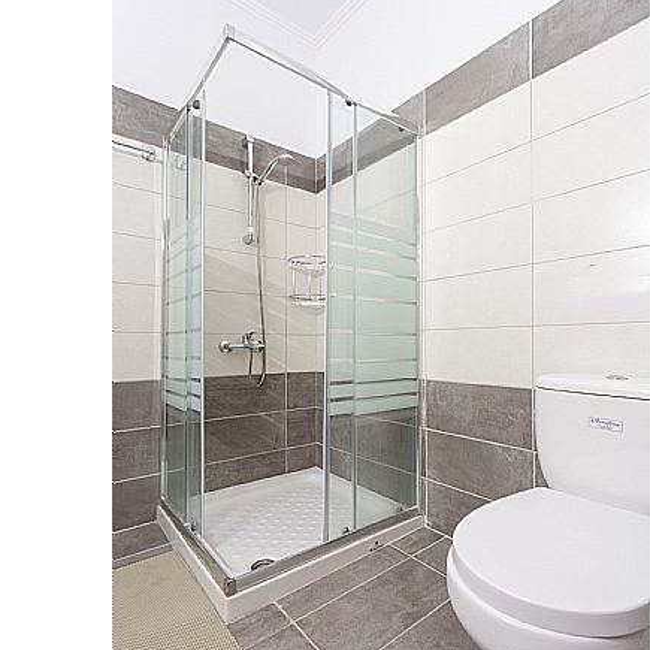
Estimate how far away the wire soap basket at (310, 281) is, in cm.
219.7
